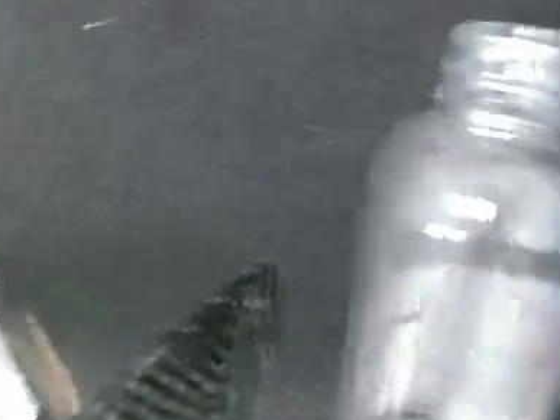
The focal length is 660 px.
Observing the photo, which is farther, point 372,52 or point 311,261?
point 311,261

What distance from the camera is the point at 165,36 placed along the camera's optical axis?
0.147 m

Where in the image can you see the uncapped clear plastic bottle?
(481, 207)

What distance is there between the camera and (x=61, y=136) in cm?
16.4

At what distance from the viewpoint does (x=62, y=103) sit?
16.0 cm

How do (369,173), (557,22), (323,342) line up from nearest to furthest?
(557,22) < (369,173) < (323,342)

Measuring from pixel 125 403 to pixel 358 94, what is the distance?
80mm

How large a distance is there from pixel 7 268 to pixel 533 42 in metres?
0.148

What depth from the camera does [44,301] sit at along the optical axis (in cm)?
19.2

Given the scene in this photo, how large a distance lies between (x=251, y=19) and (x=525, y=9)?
0.185 ft

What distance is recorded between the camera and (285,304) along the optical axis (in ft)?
0.574

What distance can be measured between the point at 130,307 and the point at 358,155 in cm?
8.0

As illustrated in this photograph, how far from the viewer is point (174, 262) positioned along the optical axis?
175 mm

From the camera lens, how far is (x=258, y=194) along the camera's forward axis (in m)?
0.159

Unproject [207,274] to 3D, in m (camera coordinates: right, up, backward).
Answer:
(-0.019, -0.017, -0.175)

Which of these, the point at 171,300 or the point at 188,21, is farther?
the point at 171,300

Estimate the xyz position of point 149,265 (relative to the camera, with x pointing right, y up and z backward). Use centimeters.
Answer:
(-3.4, -1.5, -17.7)

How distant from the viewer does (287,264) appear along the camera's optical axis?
0.168 meters
